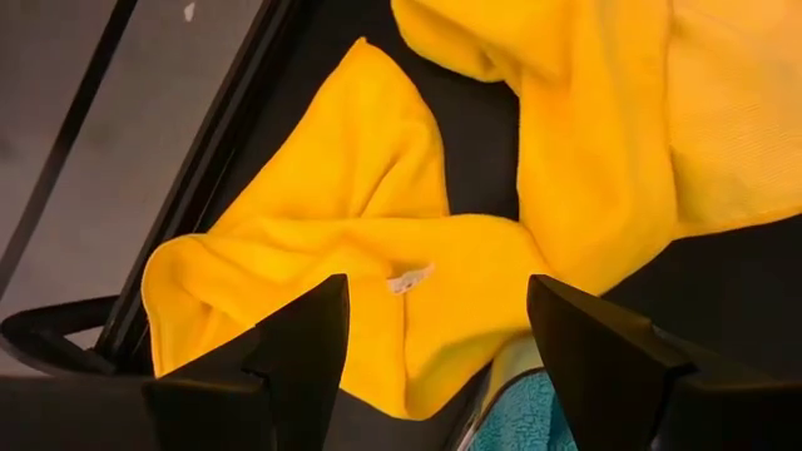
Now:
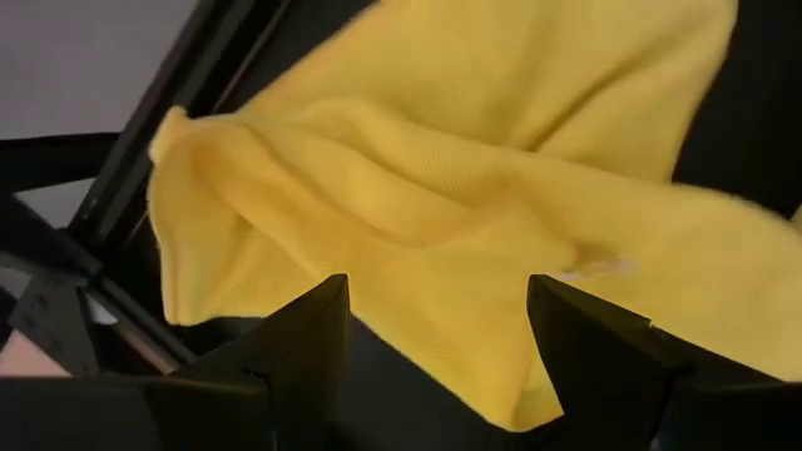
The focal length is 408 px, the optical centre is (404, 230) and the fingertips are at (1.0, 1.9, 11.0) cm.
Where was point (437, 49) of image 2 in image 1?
[302, 179]
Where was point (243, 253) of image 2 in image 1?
[206, 325]
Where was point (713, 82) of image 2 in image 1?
[444, 156]
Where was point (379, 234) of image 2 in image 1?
[278, 287]
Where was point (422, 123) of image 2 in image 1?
[297, 219]
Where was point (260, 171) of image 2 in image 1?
[207, 266]
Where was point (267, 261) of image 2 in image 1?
[222, 328]
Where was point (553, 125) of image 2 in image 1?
[366, 201]
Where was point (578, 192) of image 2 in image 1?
[385, 232]
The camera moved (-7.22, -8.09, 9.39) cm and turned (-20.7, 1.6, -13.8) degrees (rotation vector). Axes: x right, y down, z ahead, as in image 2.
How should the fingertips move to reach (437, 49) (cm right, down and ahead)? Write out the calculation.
Same point in image 1: (302, 179)
Lens distortion: small
Corrected for the turn = (302, 179) rotated by (20.7, -1.6, 13.8) degrees = (312, -14)
Parallax in x = 312 - 437 = -125 px
Pixels from centre = 312 - 404 = -92 px
Depth = (focal length · move right - pixels from centre · move ahead) / parallax = (408 · (-7.22) - (-92) · 9.39) / (-125) = (-2945.76 - (-863.88)) / (-125) = -2081.88 / (-125) = 16.7 cm
Right of the camera = (x - centre x) · depth / focal length = (437 - 404) · 16.7 / 408 = 1.4 cm
Down from the camera = (y - centre y) · depth / focal length = (49 - 230) · 16.7 / 408 = -7.4 cm
Offset = (right, down, depth) - fingertips = (1.4, -7.4, 16.7) - (1.0, 1.9, 11.0) = (0.4, -9.3, 5.7) cm
Between the fingers? no
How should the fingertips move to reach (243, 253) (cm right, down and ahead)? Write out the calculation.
Same point in image 1: (206, 325)
Lens distortion: small
Corrected for the turn = (206, 325) rotated by (20.7, -1.6, 13.8) degrees = (192, 125)
Parallax in y = 125 - 253 = -128 px
Pixels from centre = 125 - 230 = -105 px
Depth = (focal length · move down - pixels from centre · move ahead) / parallax = (408 · (-8.09) - (-105) · 9.39) / (-128) = (-3300.72 - (-985.95)) / (-128) = -2314.77 / (-128) = 18.1 cm
Right of the camera = (x - centre x) · depth / focal length = (243 - 404) · 18.1 / 408 = -7.1 cm
Down from the camera = (y - centre y) · depth / focal length = (253 - 230) · 18.1 / 408 = 1.0 cm
Offset = (right, down, depth) - fingertips = (-7.1, 1.0, 18.1) - (1.0, 1.9, 11.0) = (-8.1, -0.9, 7.1) cm
Between the fingers? no
